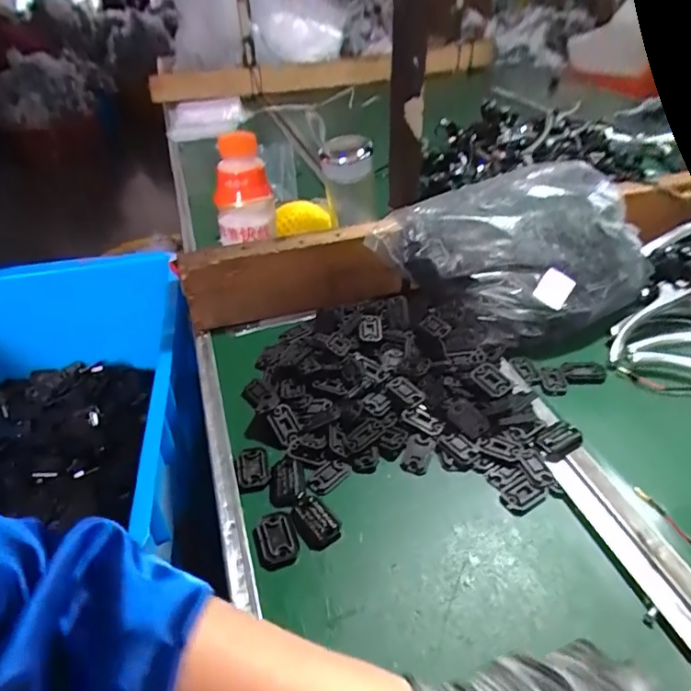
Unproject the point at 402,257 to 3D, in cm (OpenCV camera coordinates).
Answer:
(6.3, -9.6, 57.5)

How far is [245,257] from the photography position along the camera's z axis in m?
0.575

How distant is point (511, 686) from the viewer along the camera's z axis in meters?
0.247

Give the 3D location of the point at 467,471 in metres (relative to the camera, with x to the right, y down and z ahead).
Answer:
(0.102, 0.106, 0.442)

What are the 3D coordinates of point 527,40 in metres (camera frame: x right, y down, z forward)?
(0.824, -1.376, 2.385)

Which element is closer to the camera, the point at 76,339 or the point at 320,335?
the point at 320,335

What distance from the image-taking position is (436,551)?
0.386 meters

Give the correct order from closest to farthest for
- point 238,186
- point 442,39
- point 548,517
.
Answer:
point 548,517, point 238,186, point 442,39

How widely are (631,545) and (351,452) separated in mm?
221

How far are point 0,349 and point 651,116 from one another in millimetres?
1431

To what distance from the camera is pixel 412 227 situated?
574mm

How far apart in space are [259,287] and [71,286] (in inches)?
14.73

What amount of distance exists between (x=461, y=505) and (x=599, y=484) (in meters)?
0.112

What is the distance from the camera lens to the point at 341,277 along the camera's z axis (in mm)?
621

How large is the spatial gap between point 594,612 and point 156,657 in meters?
0.276

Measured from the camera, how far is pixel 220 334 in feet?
1.998

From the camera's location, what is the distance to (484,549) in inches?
15.27

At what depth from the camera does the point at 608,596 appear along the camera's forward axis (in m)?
0.356

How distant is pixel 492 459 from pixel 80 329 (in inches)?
26.87

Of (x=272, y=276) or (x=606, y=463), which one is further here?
(x=272, y=276)

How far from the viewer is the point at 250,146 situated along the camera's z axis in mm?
601

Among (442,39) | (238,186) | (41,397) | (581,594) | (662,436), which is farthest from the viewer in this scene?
(442,39)

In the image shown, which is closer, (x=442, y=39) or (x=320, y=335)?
(x=320, y=335)
